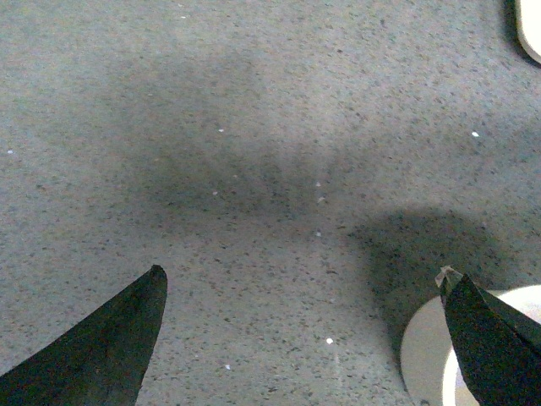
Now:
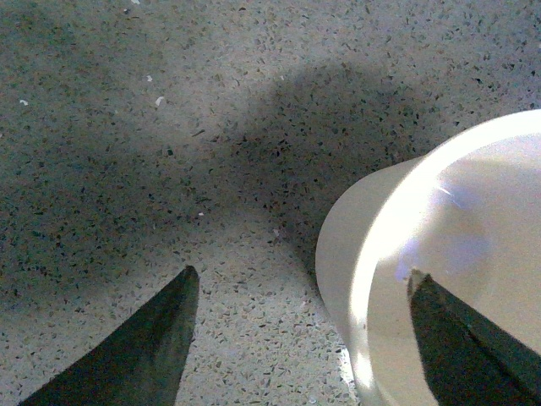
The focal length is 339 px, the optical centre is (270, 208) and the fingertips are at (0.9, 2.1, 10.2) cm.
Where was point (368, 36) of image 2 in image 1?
[472, 196]
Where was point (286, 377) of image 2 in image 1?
out of view
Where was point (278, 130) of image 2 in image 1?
[395, 241]
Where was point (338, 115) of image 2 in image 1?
[440, 243]
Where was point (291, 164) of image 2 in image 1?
[398, 266]
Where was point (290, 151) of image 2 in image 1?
[400, 258]
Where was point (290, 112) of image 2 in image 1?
[406, 232]
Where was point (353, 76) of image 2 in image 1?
[455, 220]
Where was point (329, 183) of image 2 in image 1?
[422, 288]
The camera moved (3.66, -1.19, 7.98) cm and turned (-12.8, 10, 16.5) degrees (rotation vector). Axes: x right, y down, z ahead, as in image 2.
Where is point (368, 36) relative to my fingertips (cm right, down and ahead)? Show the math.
Match in image 1: (472, 196)
Lens distortion: small
With the camera's turn undone = (472, 196) rotated by (12.8, -10, -16.5) degrees = (385, 76)
Disparity in y = 76 - 36 = 40 px
Pixels from centre = 76 - 208 = -132 px
Depth = (focal length * move down - pixels from centre * move ahead) / disparity = (339 * (-1.19) - (-132) * 7.98) / 40 = (-403.41 - (-1053.36)) / 40 = 649.95 / 40 = 16.2 cm
Right of the camera = (x - centre x) * depth / focal length = (368 - 270) * 16.2 / 339 = 4.7 cm
Down from the camera = (y - centre y) * depth / focal length = (36 - 208) * 16.2 / 339 = -8.2 cm
From the fingertips = (right, down, depth) - fingertips = (4.7, -8.2, 16.2) - (0.9, 2.1, 10.2) = (3.8, -10.3, 6.0) cm
Would closing now pinch that exact spot? no
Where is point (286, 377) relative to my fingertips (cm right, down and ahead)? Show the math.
Match in image 1: out of view, so can't triangulate
Estimated depth ≈ 16.1 cm
Right of the camera = (x - centre x) * depth / focal length = (286 - 270) * 16.1 / 339 = 0.8 cm
Down from the camera = (y - centre y) * depth / focal length = (377 - 208) * 16.1 / 339 = 8.0 cm
From the fingertips = (right, down, depth) - fingertips = (0.8, 8.0, 16.1) - (0.9, 2.1, 10.2) = (-0.1, 5.9, 5.9) cm
Would closing now pinch that exact spot? no
